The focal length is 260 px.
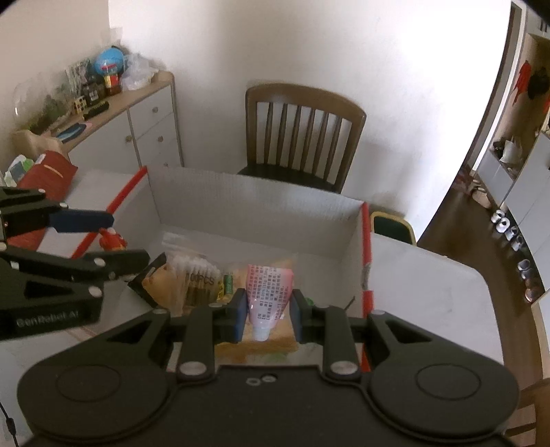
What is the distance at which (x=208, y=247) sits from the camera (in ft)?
1.124

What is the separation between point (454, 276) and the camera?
33.2 centimetres

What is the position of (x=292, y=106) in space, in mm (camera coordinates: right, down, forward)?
(83, -490, 885)

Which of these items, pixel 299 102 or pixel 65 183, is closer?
pixel 65 183

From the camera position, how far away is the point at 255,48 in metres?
0.748

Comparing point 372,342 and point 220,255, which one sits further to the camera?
point 220,255

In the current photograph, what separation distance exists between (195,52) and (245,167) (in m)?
0.541

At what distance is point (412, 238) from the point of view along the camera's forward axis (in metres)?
1.041

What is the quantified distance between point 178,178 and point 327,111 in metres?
0.728

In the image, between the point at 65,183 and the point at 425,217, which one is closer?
the point at 65,183

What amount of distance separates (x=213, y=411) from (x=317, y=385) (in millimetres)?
24

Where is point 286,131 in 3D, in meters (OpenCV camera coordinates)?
(0.064, -0.413, 0.961)

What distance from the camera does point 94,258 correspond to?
116 millimetres

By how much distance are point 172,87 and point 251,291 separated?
1075 mm

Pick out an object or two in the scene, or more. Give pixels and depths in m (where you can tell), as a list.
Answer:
- sideboard [138, 127]: 0.768 m
- red bag [48, 172]
- wooden chair [302, 137]: 0.961 m

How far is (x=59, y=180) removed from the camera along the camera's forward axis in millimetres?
383

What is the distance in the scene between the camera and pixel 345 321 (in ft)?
0.274

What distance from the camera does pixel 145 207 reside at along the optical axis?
12.23 inches
